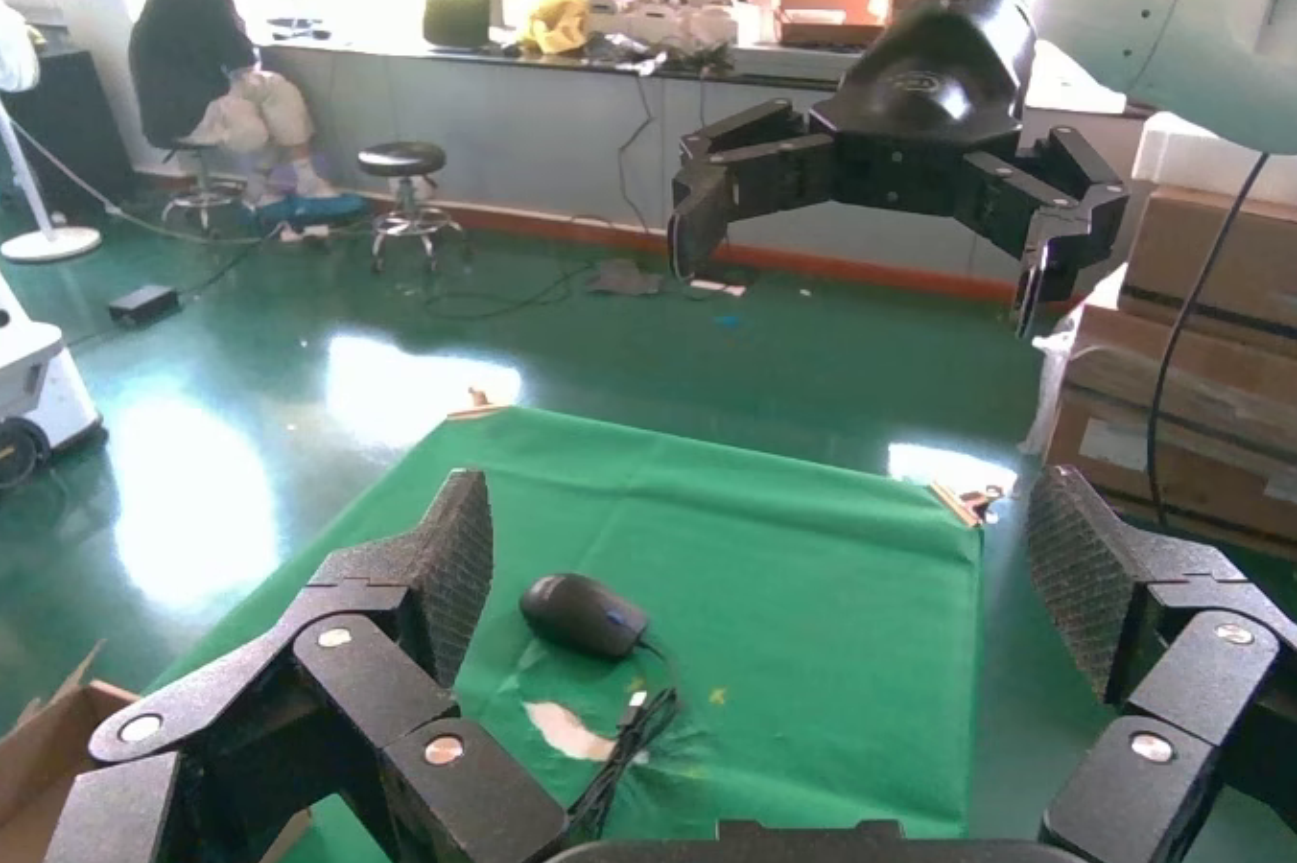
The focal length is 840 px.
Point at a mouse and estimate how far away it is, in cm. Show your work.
Pixel: (582, 614)
Edge pixels: (524, 591), (643, 638)
Size in the image = √((643 − 524)² + (638 − 591)²) = 128 px
True size ≈ 10.6 cm
Depth = focal length × true size / size in the image = 840 × 10.6 / 128 = 69.6 cm
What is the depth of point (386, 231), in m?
4.003
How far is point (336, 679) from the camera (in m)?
0.097
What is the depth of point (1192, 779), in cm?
8.0
